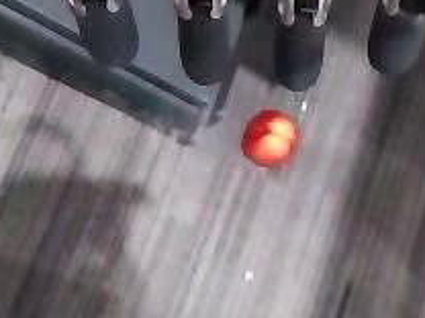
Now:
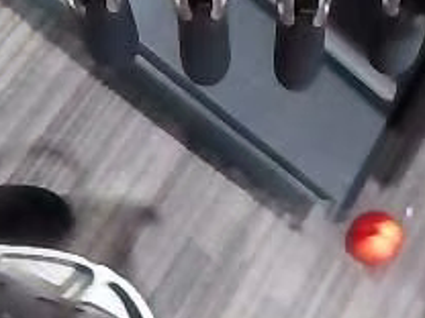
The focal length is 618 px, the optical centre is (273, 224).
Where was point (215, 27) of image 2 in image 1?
on the gripper
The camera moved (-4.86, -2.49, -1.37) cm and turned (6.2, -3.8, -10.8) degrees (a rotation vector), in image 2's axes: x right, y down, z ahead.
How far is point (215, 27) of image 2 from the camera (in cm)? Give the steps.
In image 1: it moves with the camera, so can't triangulate
Depth ≈ 16.1 cm
